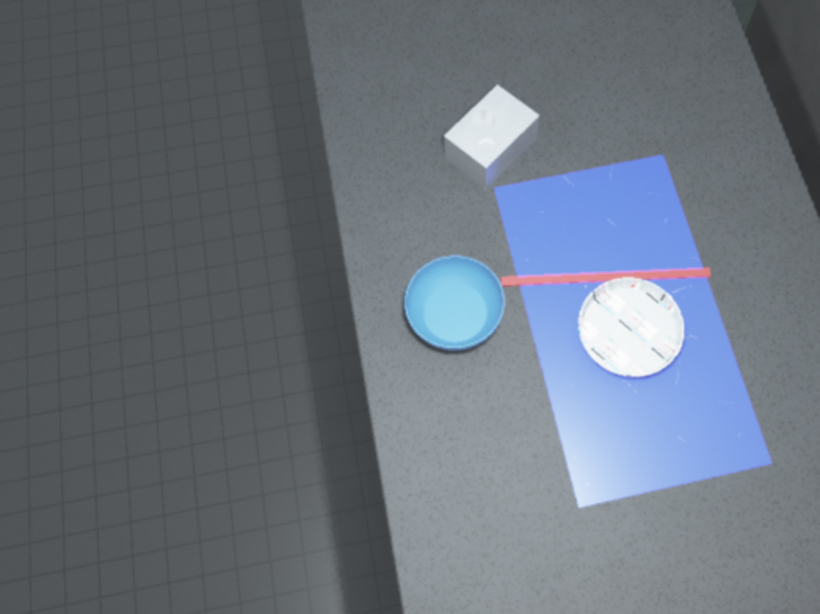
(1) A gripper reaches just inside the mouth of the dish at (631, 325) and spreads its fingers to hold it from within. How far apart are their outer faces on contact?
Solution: roughly 12.2 centimetres
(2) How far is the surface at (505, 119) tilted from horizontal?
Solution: roughly 0°
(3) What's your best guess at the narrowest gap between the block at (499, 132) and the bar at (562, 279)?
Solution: roughly 12.8 centimetres
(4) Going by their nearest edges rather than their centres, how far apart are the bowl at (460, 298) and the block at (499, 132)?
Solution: roughly 11.9 centimetres
